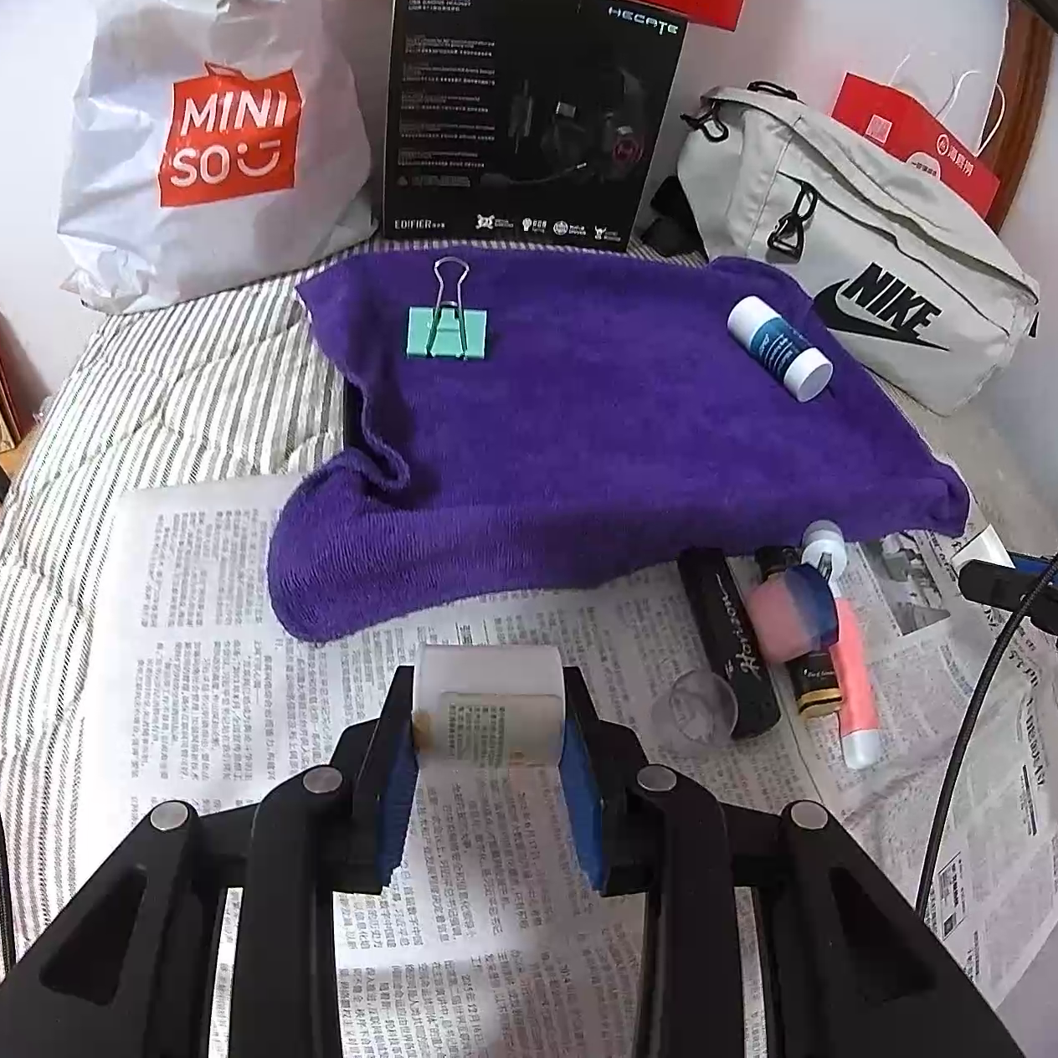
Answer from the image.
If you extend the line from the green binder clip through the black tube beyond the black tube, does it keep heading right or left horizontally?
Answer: right
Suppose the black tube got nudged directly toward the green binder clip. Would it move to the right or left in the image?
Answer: left
